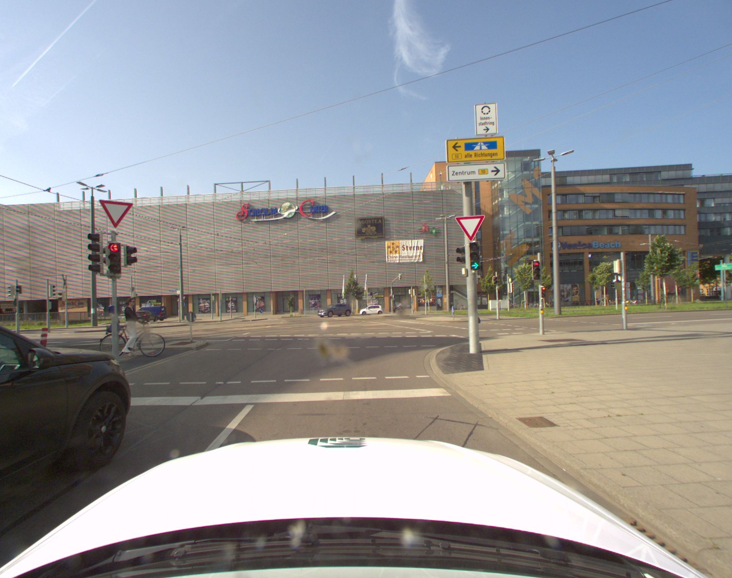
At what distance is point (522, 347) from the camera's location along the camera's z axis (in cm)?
1092

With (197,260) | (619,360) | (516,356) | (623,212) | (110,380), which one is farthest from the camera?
(623,212)

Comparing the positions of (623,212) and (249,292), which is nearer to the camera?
(249,292)

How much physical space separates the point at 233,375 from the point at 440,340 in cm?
885

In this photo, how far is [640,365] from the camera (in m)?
7.32

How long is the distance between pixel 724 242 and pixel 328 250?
277ft

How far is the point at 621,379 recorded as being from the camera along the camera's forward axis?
20.5ft

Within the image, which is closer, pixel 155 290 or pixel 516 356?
pixel 516 356

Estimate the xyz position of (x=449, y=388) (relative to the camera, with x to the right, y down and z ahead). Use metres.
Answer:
(1.47, 1.76, 6.39)

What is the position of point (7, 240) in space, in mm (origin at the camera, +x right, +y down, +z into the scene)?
(-71345, -9609, 63133)

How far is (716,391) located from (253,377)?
24.5 feet

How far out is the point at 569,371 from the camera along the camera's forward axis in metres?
7.04

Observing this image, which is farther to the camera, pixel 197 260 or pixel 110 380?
pixel 197 260

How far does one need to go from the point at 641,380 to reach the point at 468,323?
16210 millimetres

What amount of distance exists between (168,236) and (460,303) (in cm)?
5645

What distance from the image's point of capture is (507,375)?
7077 mm

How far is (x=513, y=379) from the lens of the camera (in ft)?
21.8

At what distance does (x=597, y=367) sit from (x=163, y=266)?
71.9 meters

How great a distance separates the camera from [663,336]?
12.1m

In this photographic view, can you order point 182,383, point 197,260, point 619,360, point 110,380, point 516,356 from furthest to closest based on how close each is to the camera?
1. point 197,260
2. point 516,356
3. point 619,360
4. point 182,383
5. point 110,380

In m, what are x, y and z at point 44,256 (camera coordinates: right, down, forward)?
(-62.76, -6.34, 62.64)

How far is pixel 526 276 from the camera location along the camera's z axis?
47.2 m

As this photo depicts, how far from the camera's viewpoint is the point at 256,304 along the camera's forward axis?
55713 millimetres
